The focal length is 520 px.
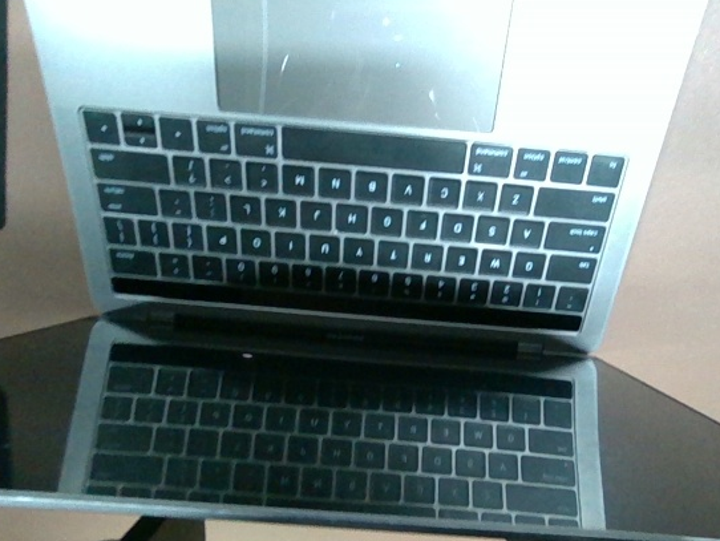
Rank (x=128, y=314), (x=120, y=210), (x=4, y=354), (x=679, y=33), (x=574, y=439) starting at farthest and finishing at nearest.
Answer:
(x=128, y=314) → (x=120, y=210) → (x=4, y=354) → (x=679, y=33) → (x=574, y=439)

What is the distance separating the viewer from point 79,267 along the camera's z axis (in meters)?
0.310

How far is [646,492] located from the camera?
0.151 m

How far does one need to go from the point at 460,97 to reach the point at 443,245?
76 millimetres

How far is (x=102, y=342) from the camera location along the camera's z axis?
27.6cm

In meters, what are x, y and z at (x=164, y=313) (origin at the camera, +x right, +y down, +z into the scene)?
(-0.116, 0.026, 0.311)

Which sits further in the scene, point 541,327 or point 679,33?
point 541,327

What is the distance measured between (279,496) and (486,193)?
17.8cm

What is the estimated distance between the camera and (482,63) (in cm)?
23.9

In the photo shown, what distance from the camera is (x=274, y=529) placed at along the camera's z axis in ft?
1.289

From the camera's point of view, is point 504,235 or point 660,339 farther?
point 660,339

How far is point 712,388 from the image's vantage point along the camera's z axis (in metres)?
0.307

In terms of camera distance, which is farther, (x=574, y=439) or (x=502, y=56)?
(x=502, y=56)

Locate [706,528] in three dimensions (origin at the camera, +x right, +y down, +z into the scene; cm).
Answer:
(9.6, 7.2, 13.4)

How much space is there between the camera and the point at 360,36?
23.9 centimetres

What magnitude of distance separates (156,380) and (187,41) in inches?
6.16

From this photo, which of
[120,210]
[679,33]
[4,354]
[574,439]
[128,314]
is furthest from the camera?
[128,314]

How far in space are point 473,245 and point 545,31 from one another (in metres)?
0.107

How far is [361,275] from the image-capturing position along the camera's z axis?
289 millimetres

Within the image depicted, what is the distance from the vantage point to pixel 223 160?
0.880 ft

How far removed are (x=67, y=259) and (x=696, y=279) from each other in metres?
0.362

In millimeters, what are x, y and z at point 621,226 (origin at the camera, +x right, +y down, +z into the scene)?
(138, -23, 265)

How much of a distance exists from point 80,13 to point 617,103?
0.253 metres
